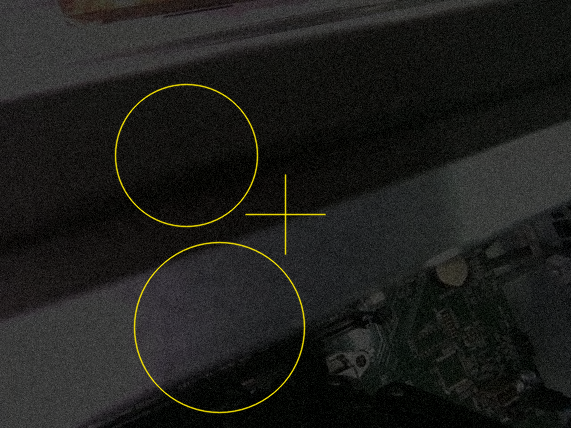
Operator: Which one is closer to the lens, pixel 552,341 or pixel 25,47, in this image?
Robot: pixel 25,47
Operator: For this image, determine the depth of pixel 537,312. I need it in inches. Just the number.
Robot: 8.7
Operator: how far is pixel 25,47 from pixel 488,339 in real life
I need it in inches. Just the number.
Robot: 11.7
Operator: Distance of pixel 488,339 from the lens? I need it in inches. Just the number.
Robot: 7.6
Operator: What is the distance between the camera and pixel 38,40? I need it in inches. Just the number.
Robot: 7.5
